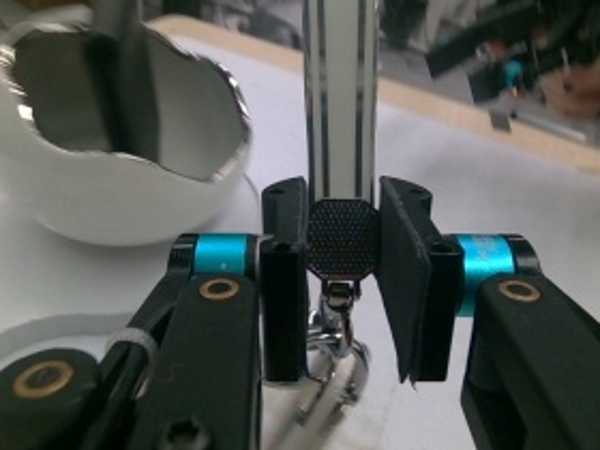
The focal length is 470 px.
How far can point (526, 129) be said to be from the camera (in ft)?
1.640

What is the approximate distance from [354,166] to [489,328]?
0.056 m

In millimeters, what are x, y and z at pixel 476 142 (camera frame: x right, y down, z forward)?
(173, -81, 451)

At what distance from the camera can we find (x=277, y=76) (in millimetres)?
493

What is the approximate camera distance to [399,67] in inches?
84.20

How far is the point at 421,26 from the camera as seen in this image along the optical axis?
2.404m

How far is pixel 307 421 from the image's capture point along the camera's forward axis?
21.2cm

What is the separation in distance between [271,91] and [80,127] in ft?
0.871

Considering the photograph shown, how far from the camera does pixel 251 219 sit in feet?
0.965

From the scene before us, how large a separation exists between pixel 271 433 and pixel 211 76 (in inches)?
7.92

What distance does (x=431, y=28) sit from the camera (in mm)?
2397

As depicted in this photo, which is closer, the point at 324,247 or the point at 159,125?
the point at 324,247

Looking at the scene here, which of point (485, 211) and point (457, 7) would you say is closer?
point (485, 211)

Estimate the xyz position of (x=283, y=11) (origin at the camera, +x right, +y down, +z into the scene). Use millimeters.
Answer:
(-62, -820, 1767)

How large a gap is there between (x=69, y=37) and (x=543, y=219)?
0.347 m

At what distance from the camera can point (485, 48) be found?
0.362m

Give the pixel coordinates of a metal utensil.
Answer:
[335,337]
